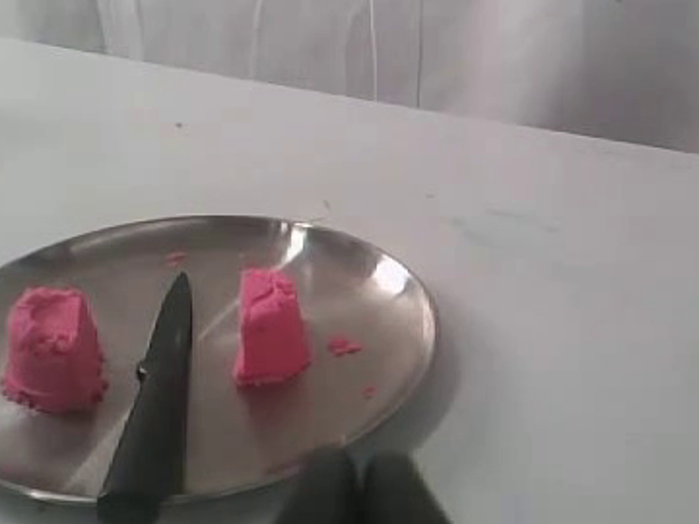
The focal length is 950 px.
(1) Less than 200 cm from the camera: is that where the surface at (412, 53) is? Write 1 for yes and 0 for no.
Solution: 1
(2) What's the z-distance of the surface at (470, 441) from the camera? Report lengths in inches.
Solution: 16.7
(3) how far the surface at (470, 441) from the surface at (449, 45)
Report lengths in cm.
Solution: 54.4
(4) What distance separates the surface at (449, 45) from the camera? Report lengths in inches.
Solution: 35.0
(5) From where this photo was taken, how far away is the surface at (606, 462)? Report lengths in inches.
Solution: 16.1
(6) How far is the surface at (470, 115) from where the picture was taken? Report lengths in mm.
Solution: 907
